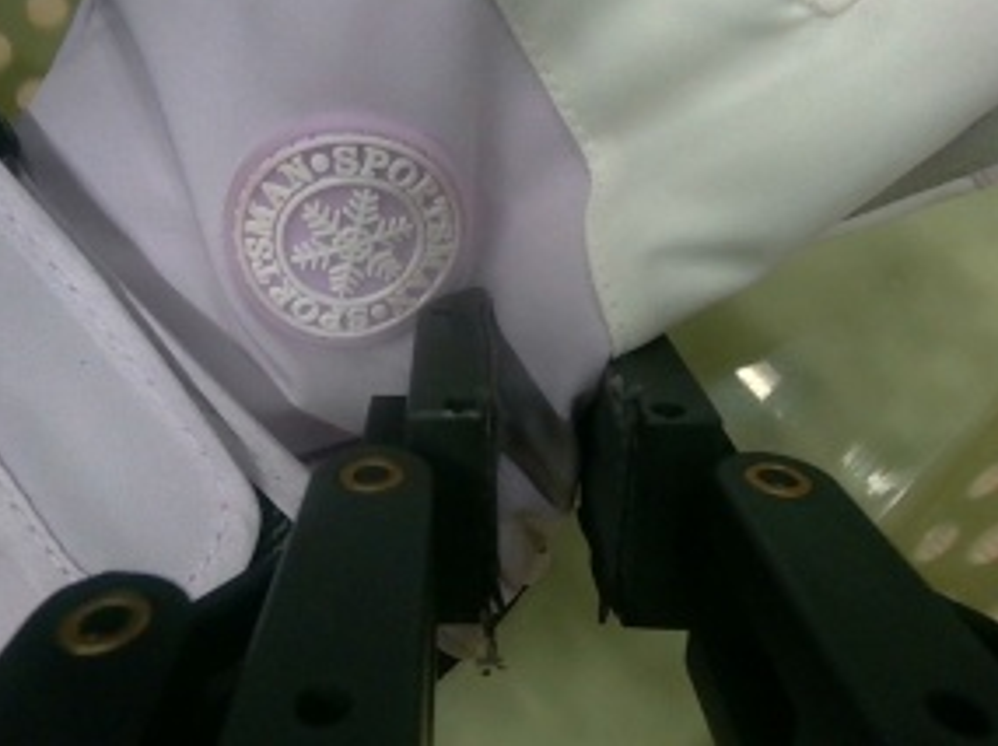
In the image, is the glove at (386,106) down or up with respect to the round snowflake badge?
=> up
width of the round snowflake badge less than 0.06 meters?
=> yes
